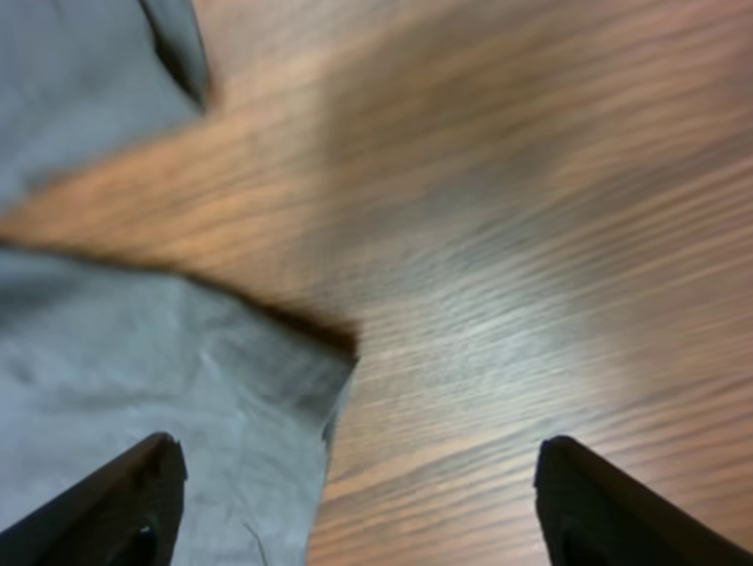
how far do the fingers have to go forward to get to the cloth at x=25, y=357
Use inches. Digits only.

4.8

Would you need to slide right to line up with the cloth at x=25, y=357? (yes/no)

No.

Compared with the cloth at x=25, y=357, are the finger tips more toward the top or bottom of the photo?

Bottom.

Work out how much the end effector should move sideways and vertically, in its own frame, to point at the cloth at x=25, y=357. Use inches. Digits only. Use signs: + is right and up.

[-5.8, -2.4]

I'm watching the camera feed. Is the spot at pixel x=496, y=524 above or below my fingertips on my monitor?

Below.

